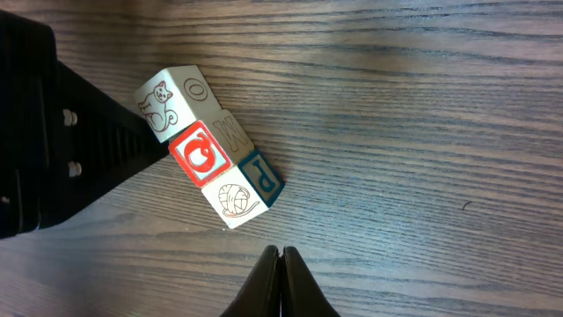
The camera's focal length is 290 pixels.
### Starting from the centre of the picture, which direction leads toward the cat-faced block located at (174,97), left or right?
left

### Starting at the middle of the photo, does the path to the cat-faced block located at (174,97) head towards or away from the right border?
away from

